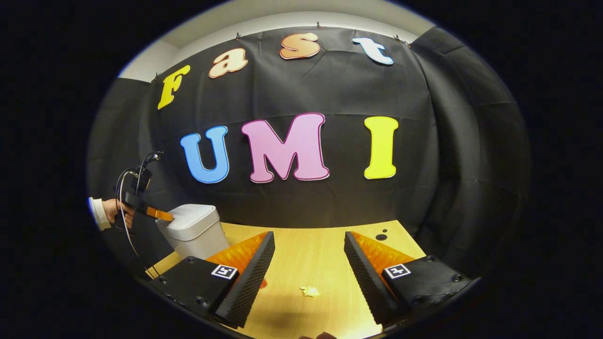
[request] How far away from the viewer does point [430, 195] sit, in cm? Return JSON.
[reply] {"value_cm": 59.2}
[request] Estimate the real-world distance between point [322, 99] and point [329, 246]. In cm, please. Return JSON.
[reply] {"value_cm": 68.7}
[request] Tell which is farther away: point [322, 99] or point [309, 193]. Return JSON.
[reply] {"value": "point [309, 193]"}
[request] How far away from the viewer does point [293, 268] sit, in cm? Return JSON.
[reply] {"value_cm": 45.6}
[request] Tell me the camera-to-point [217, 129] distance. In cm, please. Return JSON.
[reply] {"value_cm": 60.0}
